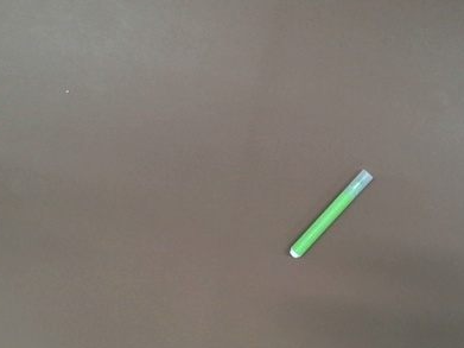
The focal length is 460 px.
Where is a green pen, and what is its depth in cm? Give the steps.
Location: (339, 204)
Edge pixels: (291, 256), (368, 173)
Size in the image = sqrt((368 - 291)^2 + (256 - 173)^2) = 113 px
Actual size: about 13.4 cm
Distance from the camera = focal length * actual size / size in the image = 460 * 13.4 / 113 = 54.5 cm
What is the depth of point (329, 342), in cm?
58.4
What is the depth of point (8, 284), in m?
0.603
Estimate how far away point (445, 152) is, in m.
0.532
